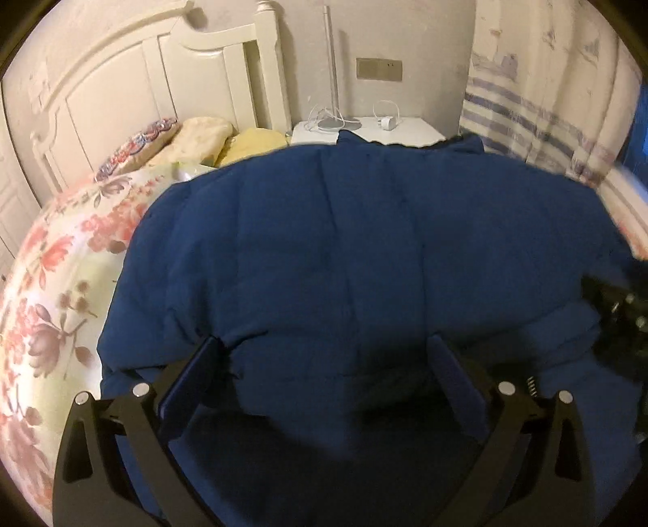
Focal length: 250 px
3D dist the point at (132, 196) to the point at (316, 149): 23.3 cm
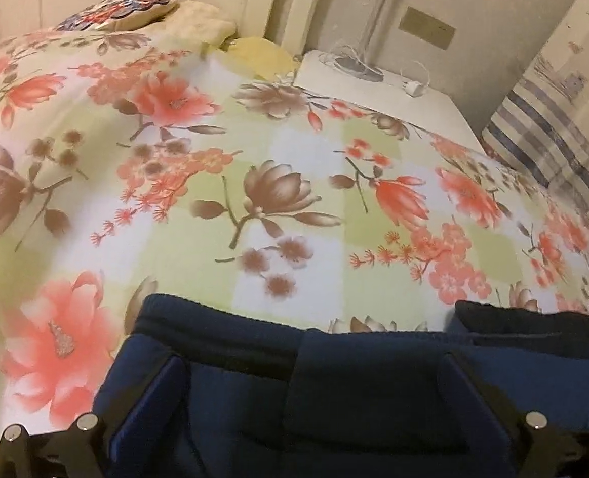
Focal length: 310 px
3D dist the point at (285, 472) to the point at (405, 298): 12.3 cm
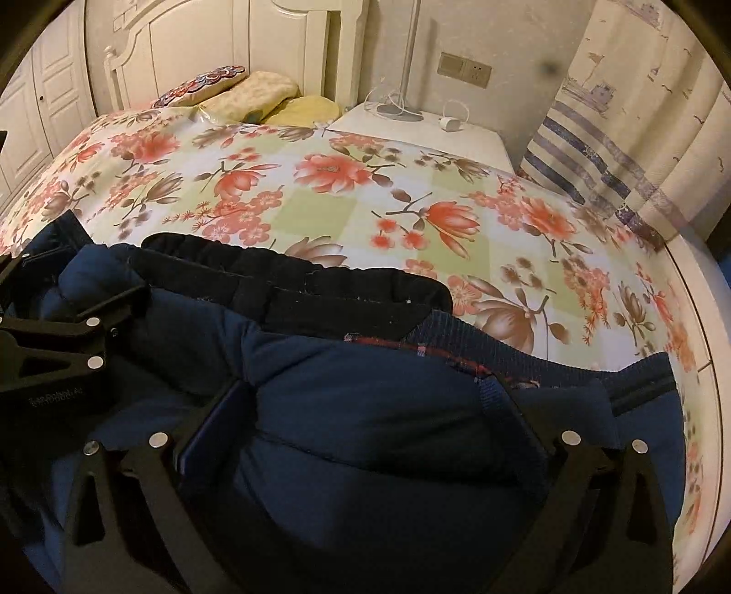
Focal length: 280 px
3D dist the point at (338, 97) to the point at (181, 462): 110.7 cm
